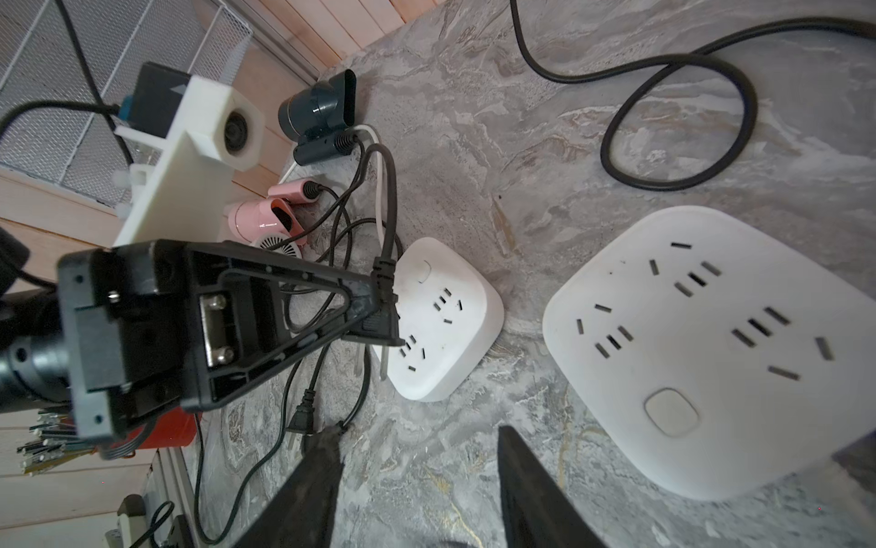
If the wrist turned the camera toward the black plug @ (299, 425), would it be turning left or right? Left.
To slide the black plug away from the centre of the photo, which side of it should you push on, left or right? Right.
